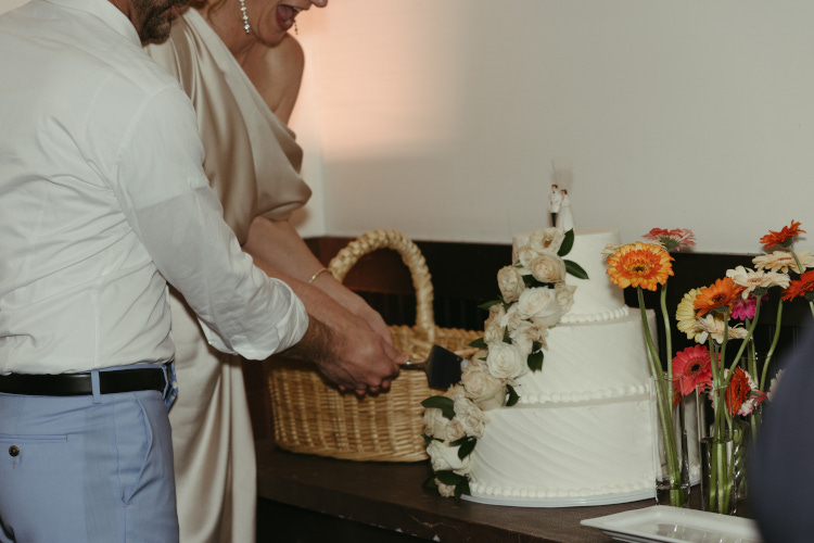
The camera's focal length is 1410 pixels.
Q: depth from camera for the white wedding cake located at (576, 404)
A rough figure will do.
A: 202cm
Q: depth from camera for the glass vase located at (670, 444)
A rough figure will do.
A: 195cm
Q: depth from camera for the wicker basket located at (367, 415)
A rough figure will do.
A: 237cm
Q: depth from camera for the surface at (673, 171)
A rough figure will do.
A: 232cm
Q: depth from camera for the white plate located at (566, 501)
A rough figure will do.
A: 203cm
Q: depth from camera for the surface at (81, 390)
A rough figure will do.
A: 176cm
